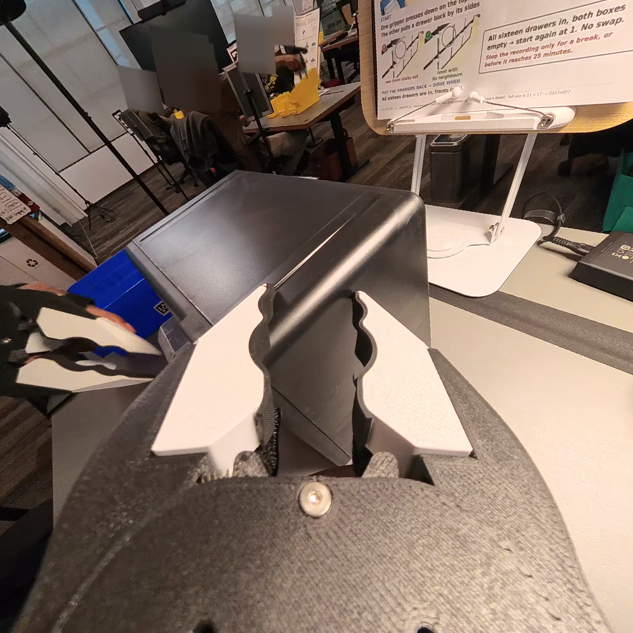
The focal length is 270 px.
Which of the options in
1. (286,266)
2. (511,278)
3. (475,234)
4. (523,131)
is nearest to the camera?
(286,266)

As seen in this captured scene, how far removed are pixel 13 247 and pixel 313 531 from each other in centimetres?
429.3

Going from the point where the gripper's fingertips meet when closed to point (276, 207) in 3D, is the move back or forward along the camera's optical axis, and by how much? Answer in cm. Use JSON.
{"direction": "forward", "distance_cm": 6.6}

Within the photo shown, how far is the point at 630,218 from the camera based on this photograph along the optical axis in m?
1.156

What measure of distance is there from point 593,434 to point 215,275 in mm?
341

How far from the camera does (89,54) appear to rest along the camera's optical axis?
4.957 metres

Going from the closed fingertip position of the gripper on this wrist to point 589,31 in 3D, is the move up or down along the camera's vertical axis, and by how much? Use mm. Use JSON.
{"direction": "up", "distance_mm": 224}

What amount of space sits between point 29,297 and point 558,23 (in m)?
0.521

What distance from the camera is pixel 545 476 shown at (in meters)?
0.225

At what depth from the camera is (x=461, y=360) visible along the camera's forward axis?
307mm

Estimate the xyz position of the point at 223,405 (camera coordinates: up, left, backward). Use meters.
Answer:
(-0.024, 0.025, -0.072)

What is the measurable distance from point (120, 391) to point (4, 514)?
0.508 metres

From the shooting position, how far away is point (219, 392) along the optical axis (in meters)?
0.076

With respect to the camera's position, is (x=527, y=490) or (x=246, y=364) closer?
(x=527, y=490)

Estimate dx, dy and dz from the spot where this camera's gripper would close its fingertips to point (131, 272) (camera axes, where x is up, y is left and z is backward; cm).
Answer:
(9.1, 44.3, -48.3)

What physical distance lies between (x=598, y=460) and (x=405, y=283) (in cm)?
22.4

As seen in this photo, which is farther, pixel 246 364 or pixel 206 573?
pixel 246 364

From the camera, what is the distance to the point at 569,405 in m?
0.249

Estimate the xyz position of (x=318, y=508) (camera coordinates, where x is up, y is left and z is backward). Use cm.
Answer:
(-3.9, 0.0, -5.3)

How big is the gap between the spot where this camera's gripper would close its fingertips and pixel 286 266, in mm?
26

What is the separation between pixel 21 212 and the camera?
1.916 meters

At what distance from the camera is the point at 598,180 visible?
1496 mm

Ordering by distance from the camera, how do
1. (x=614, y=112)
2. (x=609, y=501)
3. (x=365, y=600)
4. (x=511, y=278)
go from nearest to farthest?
(x=365, y=600) → (x=609, y=501) → (x=614, y=112) → (x=511, y=278)

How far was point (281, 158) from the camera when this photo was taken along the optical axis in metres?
2.303

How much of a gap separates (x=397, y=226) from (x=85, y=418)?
0.588m

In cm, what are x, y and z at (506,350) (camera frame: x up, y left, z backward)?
(-3.8, -21.3, -29.9)

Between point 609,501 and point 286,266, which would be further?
point 609,501
